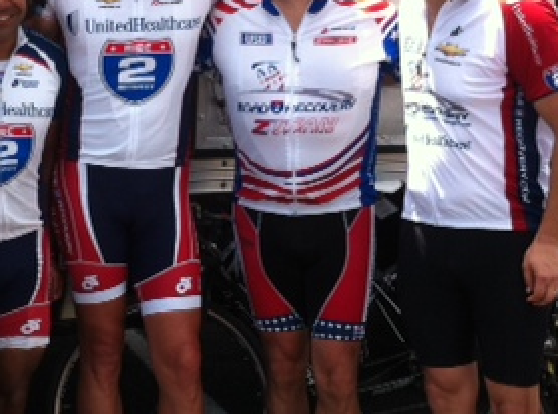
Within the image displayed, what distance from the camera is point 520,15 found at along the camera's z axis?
307cm

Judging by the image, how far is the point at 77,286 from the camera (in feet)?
11.0

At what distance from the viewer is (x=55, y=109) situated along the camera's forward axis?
3.18 metres

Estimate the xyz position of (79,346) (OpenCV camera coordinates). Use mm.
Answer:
(-570, 399, 3528)

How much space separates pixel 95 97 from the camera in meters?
3.27

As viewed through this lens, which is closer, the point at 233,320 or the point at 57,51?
the point at 57,51

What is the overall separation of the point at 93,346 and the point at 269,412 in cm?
57

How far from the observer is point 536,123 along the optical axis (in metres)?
3.17

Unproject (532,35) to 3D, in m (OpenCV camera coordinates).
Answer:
(0.61, -0.42, 3.05)

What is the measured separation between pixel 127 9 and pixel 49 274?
2.40 feet

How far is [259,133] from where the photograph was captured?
11.0ft

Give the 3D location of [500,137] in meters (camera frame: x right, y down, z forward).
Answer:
(0.55, -0.17, 3.16)

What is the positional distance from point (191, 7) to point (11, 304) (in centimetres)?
93

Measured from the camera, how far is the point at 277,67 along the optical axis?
3342 mm

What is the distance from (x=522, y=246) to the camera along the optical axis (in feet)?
10.4

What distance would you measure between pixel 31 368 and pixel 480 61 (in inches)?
55.2

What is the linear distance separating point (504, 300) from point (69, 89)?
126 cm

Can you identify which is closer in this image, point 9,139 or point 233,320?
point 9,139

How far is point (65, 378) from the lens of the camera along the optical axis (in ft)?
12.2

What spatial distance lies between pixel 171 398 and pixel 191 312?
245mm
